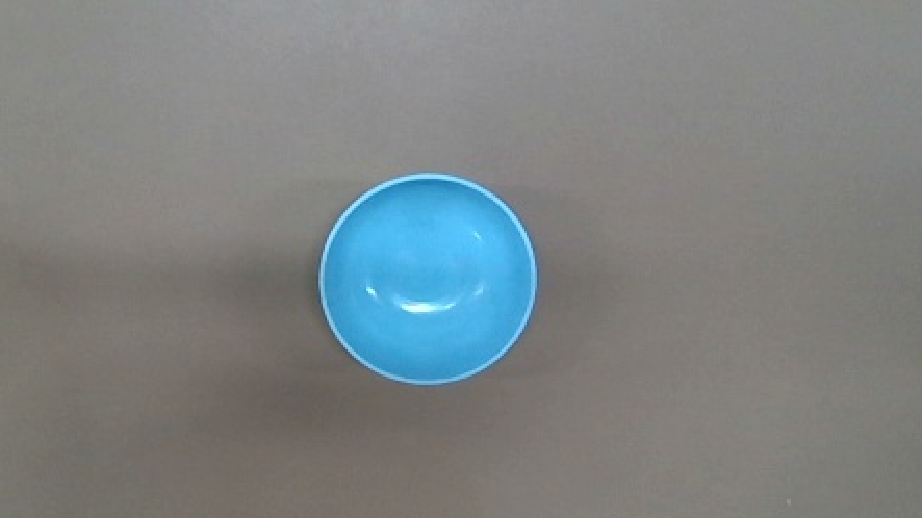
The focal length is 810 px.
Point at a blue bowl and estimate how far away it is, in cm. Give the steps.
Pixel: (427, 273)
Opposite edges: (319, 279), (535, 279)
Span in the image = 535 − 319 = 216 px
True span ≈ 14.0 cm
Depth = focal length × true span ÷ span in the image = 810 × 14.0 ÷ 216 = 52.5 cm
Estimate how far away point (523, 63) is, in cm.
52.7
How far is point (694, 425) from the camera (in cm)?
57.7
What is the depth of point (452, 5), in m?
0.52
